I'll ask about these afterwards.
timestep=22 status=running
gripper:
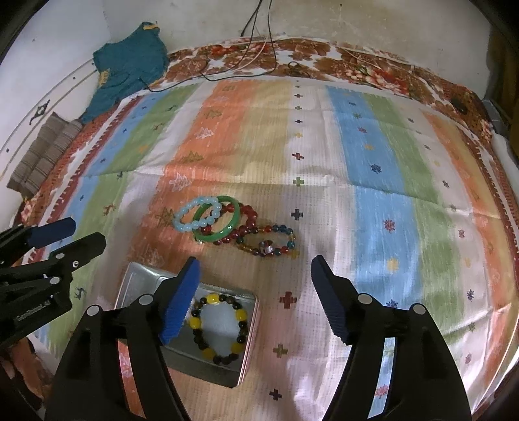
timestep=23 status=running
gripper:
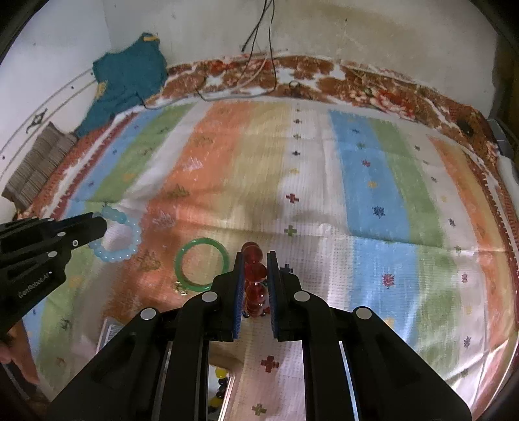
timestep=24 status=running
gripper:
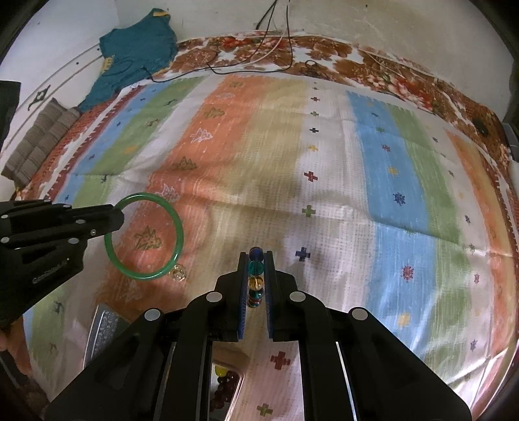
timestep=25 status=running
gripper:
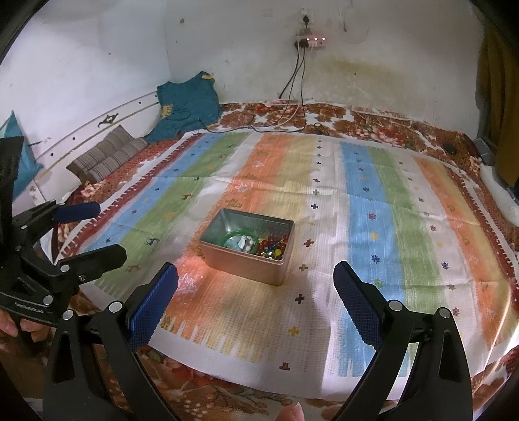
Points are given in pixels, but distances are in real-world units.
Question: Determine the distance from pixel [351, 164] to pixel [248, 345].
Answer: About 58.4 cm

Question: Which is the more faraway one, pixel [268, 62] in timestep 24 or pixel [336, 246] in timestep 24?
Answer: Pixel [268, 62] in timestep 24

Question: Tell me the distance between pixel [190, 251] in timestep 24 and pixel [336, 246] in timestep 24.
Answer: About 16.6 cm

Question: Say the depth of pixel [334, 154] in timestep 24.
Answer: About 28.6 cm

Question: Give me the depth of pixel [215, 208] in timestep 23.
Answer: About 29.4 cm

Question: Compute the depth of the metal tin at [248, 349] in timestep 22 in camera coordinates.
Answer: About 13.8 cm

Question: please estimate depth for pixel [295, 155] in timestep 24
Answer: About 28.5 cm

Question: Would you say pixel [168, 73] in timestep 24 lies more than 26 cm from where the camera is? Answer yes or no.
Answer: Yes

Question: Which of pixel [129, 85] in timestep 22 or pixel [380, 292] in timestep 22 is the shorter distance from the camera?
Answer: Pixel [380, 292] in timestep 22

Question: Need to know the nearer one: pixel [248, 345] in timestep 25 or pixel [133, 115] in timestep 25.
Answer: Pixel [248, 345] in timestep 25

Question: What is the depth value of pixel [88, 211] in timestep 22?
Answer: About 29.6 cm

